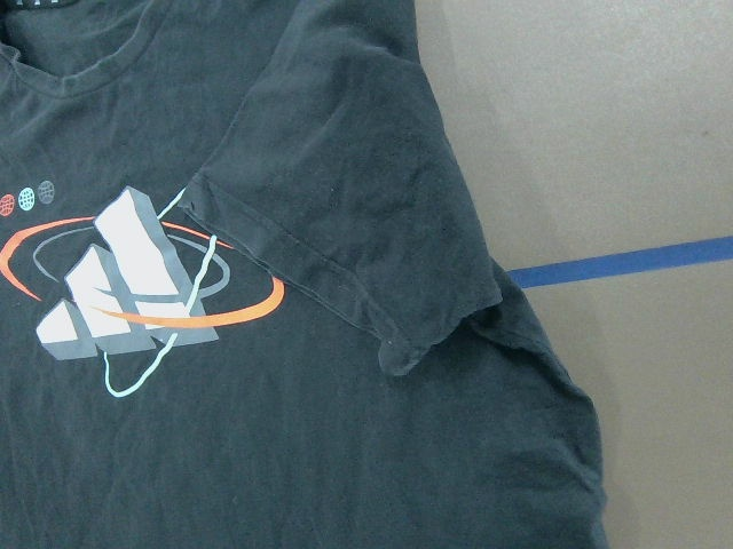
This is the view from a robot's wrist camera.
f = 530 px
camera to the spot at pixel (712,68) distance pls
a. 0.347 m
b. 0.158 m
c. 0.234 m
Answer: c
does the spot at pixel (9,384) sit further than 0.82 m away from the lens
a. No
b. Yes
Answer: a
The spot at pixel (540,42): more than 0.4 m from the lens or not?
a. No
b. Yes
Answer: a
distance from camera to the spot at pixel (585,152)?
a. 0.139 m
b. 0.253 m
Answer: b
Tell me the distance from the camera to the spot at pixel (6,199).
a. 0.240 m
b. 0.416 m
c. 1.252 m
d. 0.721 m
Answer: b
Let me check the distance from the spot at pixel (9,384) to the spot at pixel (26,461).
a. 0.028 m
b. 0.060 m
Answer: b
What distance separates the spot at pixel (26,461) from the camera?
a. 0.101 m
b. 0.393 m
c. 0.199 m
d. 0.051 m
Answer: b
